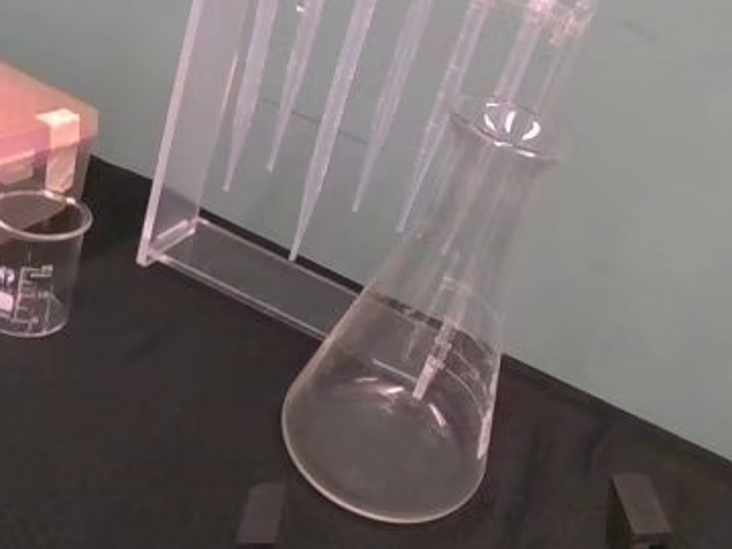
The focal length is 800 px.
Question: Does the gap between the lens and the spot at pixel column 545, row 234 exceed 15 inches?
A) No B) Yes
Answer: B

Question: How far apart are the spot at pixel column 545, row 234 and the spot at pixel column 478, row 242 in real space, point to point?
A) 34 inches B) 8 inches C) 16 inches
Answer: C

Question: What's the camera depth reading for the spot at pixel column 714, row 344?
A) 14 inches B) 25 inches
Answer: B

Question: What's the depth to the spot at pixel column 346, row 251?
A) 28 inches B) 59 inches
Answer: A

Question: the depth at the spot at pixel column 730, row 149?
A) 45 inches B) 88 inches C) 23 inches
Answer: C

